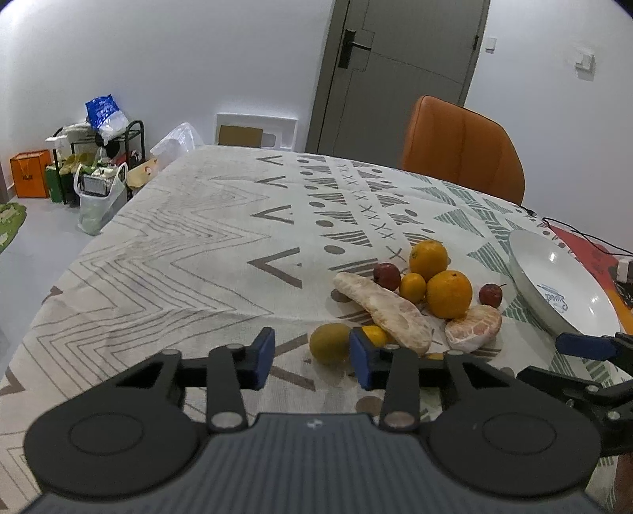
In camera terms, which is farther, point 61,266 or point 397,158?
point 397,158

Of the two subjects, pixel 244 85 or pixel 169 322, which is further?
pixel 244 85

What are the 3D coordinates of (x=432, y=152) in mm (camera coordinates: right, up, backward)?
(308, 291, -681)

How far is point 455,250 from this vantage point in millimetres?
310

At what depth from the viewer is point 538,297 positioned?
223 mm

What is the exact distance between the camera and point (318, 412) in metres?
0.152

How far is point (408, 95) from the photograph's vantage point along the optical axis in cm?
144.0

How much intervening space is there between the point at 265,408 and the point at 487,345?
18.6cm

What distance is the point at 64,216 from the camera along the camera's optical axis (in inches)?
52.91

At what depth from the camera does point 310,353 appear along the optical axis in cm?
18.4

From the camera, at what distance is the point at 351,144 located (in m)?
1.623

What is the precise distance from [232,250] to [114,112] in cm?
173.1

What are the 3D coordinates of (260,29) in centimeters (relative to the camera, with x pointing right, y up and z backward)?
(-28.4, 123.7, -116.2)

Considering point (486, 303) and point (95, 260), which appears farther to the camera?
point (486, 303)

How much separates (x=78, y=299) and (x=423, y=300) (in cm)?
28.1

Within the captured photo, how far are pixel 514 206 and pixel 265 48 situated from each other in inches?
56.14

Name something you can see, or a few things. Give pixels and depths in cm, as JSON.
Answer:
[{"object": "rack", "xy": [95, 158], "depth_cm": 133.4}, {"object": "orange chair", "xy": [459, 146], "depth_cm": 73.5}, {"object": "greenish-yellow fruit", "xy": [329, 343], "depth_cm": 17.1}]

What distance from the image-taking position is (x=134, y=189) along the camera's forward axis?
1.366 meters
